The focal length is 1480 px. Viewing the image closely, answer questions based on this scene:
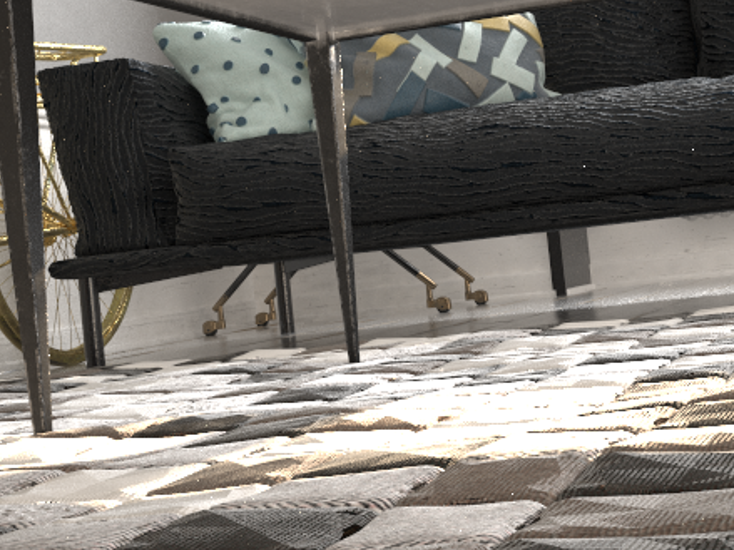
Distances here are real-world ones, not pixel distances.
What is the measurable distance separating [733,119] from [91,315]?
1.25 m

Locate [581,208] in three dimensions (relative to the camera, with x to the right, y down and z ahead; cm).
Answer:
(35, -11, 243)

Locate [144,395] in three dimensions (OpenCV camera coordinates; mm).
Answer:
(-253, 137, 1764)

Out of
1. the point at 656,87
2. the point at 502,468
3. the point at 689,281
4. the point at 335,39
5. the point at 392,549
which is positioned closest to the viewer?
the point at 392,549

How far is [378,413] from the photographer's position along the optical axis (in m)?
1.17

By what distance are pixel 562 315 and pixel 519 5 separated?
3.92ft

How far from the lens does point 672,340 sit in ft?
5.60

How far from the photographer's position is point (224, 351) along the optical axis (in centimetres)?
307

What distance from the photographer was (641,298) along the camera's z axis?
3.38 metres

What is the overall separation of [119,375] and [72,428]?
36.1 inches

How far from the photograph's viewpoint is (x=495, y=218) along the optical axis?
8.18 feet

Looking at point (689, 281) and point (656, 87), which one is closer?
point (656, 87)

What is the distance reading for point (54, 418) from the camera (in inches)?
62.2

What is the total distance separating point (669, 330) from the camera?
1842mm

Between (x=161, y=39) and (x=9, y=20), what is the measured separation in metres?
1.60

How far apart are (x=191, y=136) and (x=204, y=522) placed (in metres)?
2.22

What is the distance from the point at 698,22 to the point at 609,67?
0.70ft

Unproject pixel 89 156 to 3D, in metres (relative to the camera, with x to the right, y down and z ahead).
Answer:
(-0.51, -0.22, 2.82)

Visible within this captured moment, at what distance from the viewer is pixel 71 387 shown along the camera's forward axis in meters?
2.15

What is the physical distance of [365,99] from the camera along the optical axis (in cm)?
279

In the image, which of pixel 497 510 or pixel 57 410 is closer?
pixel 497 510

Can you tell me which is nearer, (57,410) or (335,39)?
(57,410)

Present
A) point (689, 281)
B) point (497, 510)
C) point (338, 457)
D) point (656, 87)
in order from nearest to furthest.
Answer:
point (497, 510) → point (338, 457) → point (656, 87) → point (689, 281)
